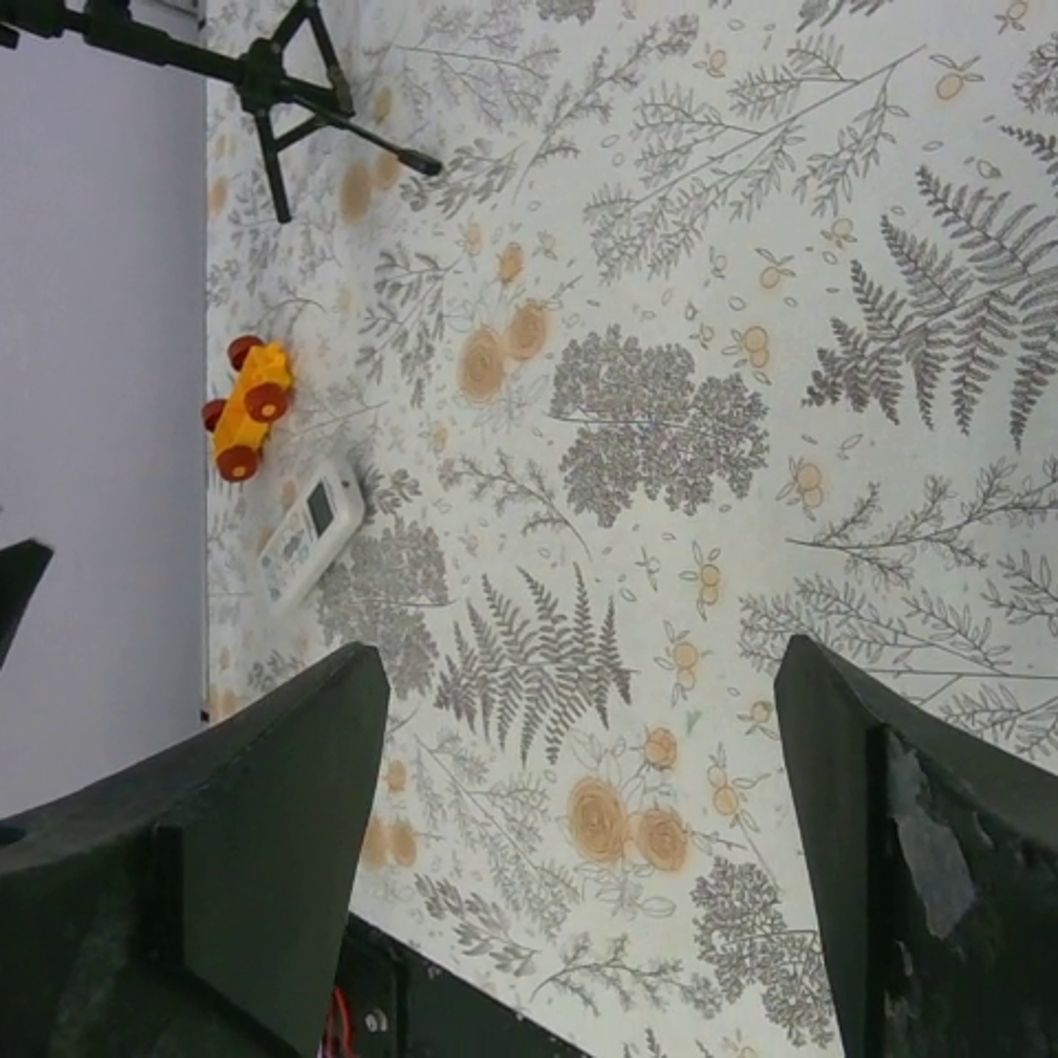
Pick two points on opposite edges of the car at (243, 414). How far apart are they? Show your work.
True span ~ 10.5 cm
Edges: (219, 473), (273, 342)
Apparent span = sqrt((273 - 219)**2 + (473 - 342)**2) = 142 px
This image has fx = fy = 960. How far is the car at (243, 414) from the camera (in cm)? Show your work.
Distance from the camera = focal length * true span / apparent span = 960 * 10.5 / 142 = 71.0 cm
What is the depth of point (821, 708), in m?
0.123
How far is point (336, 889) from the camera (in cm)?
12.0
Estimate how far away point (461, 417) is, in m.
0.517
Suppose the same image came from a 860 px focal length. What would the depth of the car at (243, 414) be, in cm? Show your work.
Distance from the camera = focal length * true span / apparent span = 860 * 10.5 / 142 = 63.6 cm
